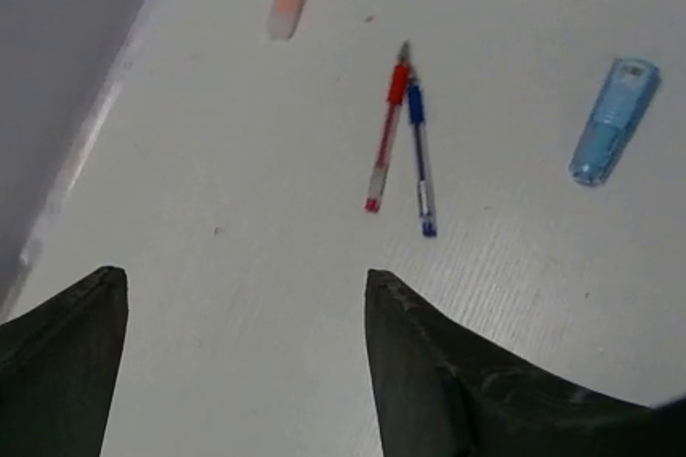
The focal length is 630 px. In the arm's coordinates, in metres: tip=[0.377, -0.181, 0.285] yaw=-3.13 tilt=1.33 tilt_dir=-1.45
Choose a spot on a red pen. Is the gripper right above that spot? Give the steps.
Red pen: at (385, 135)
Where the gripper would land: (445, 412)
Offset right in the image ≈ -0.022 m
Offset up in the image ≈ 0.192 m
Image right, in the arm's axes = (cos(yaw), sin(yaw)) = (cos(-3.13), sin(-3.13)) = (-1.000, -0.012)
Image up, in the arm's axes = (-sin(yaw), cos(yaw)) = (0.012, -1.000)
Move = offset right · image right + offset up · image up = -0.022 · (-1.000, -0.012) + 0.192 · (0.012, -1.000) = (0.024, -0.192) m
Goal = tip + move = (0.377, -0.181) + (0.024, -0.192) = (0.401, -0.373) m
Length of the move = √(0.024² + (-0.192)²) = 0.193 m
Lined up (within 0.02 m)? 0.193 ≥ 0.02, so no
